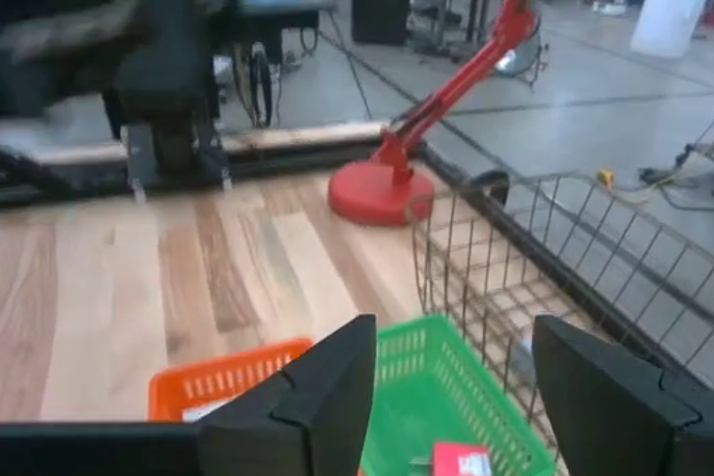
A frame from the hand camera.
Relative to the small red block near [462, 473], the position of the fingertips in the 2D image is higher.
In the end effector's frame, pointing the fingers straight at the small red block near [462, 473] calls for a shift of 21 millimetres to the right and 178 millimetres down.
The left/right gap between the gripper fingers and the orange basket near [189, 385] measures 166 millimetres to the left.
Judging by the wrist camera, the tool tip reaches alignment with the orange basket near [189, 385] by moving down.
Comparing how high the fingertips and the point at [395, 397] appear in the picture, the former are higher.
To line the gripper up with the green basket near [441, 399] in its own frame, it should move 13 millimetres to the right and 188 millimetres down.
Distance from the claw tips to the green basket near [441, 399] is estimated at 285 millimetres.
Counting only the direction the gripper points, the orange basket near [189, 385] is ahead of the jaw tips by 166 millimetres.
